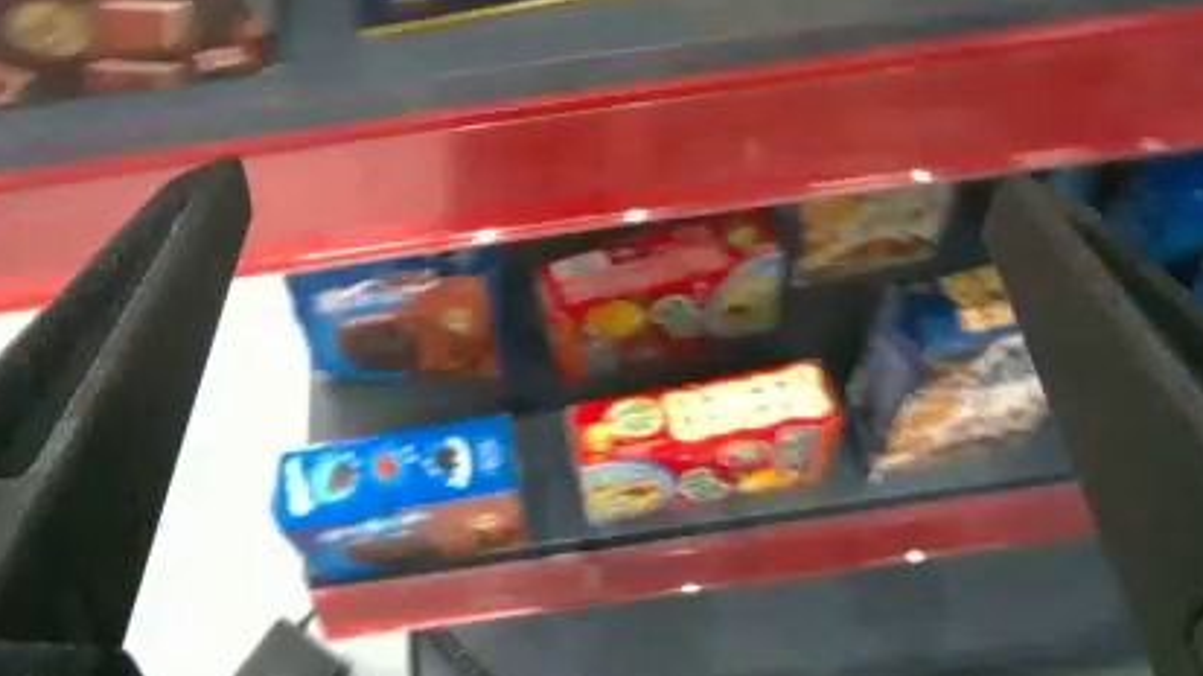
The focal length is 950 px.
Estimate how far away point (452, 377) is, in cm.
61.6
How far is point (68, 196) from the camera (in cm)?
24.2
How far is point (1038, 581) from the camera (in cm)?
87.8
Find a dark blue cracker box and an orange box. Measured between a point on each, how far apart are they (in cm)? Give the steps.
Dark blue cracker box: pixel (403, 499), depth ≈ 49.3 cm
Orange box: pixel (694, 444), depth ≈ 50.5 cm
Difference across the image ≈ 15.5 cm
Depth difference = 50.5 - 49.3 = 1.2 cm
Total distance = √(difference across the image² + depth difference²) = √(15.5² + 1.2²) = 15.5 cm
